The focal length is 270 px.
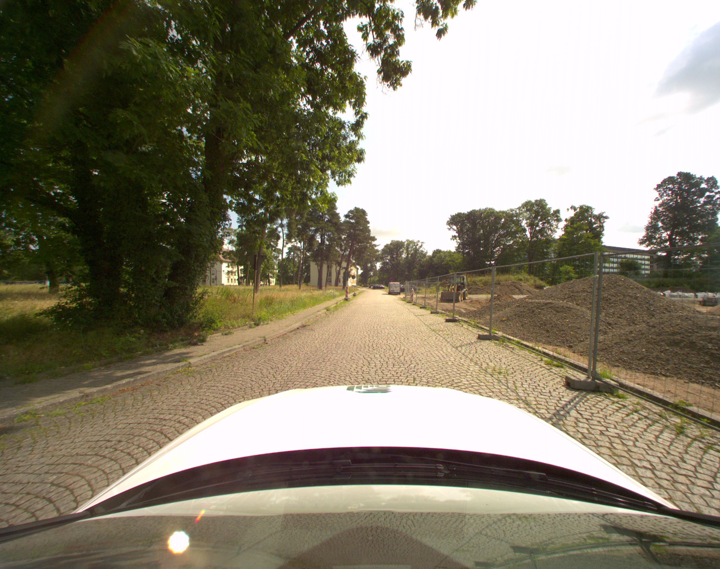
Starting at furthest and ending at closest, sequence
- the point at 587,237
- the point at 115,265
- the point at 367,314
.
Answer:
1. the point at 587,237
2. the point at 367,314
3. the point at 115,265

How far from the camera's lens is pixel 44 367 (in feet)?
14.9

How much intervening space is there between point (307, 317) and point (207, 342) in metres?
5.60

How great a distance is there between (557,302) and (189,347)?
1145 cm

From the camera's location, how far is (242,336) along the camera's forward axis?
7843mm

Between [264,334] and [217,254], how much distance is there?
2651mm

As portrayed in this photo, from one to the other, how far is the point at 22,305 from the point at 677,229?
79283 millimetres

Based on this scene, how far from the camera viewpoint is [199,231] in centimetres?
627

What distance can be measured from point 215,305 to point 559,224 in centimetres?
8939

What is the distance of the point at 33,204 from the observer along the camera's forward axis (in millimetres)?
8135

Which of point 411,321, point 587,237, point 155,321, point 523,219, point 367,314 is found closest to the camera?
point 155,321

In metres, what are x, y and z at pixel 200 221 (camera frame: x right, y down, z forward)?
(-3.92, -1.46, 6.44)

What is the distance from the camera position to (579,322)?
8508 millimetres

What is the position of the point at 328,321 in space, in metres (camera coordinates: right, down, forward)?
(-1.53, 1.61, 11.32)

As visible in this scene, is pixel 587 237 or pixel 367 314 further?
pixel 587 237

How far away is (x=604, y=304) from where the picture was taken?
9127 mm

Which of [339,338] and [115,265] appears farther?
[115,265]

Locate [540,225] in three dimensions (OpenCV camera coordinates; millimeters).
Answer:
(48973, -15757, 75314)

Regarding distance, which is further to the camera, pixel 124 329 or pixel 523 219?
pixel 523 219

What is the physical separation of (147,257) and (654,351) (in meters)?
12.1

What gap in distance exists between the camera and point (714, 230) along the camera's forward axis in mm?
45455

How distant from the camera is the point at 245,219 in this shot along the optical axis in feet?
31.0

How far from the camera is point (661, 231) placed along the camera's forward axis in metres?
50.7
